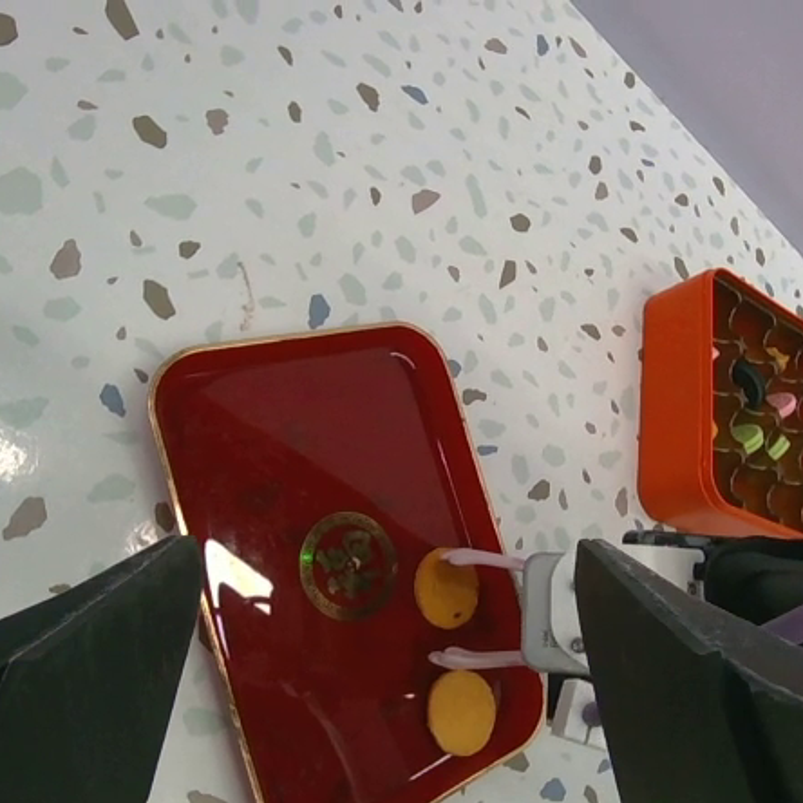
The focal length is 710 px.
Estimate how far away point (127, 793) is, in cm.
11.1
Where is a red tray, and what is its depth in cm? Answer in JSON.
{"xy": [319, 453], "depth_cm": 36.8}
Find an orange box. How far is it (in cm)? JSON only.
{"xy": [700, 487], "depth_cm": 45.0}
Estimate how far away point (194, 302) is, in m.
0.350
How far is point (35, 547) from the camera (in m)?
0.289
